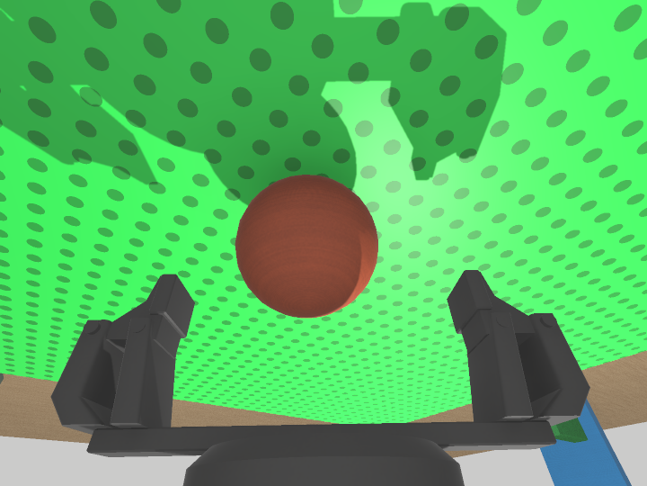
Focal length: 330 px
Straight-line distance, the ball near (306, 246) to the spot at (435, 246) (centimeters)?
Answer: 9.9 cm
The spot at (164, 93) and the spot at (118, 171): how much farther off is the second one (centimeters)?
Answer: 2.4 cm
depth check: the spot at (435, 246) beyond the spot at (394, 115)? (Y/N)
Answer: Y
Give the depth of the ball near (306, 246) relative to the camera. Use centimeters.
Answer: 10.4 cm
